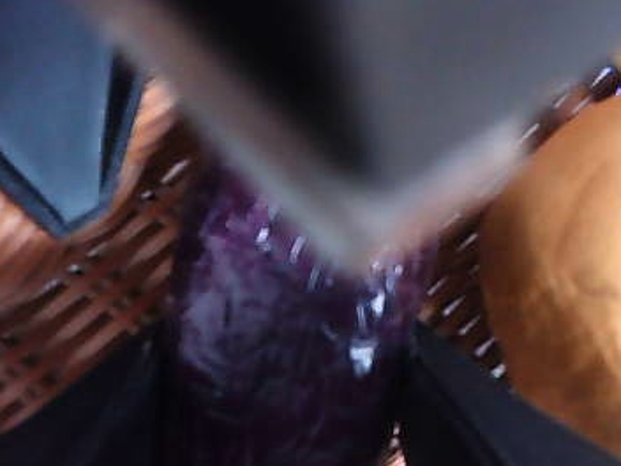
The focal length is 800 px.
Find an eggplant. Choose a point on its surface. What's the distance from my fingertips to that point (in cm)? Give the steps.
Where the fingertips would meet: pixel (280, 343), depth ≈ 13.3 cm
Eggplant: pixel (286, 346), depth ≈ 9.7 cm
Forward = object depth − fingertip depth = 9.7 − 13.3 = -3.6 cm
Right of the fingertips ≈ 0.1 cm
Down from the fingertips ≈ -0.7 cm
Total distance = √(forward² + right² + down²) = √((-3.6)² + 0.1² + (-0.7)²) = 3.7 cm
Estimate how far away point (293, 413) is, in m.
0.099
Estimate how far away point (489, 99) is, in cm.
6.2
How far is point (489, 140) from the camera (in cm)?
6.3
